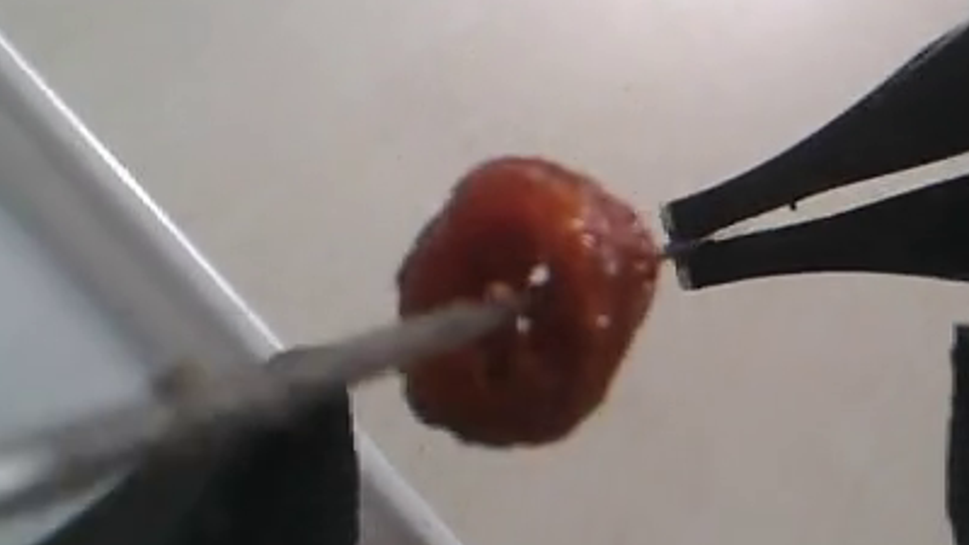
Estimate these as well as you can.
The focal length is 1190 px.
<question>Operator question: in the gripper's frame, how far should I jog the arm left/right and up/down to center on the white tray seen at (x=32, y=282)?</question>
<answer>Left 0.117 m, then down 0.041 m.</answer>
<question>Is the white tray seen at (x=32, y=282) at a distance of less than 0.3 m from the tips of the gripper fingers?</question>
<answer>Yep.</answer>
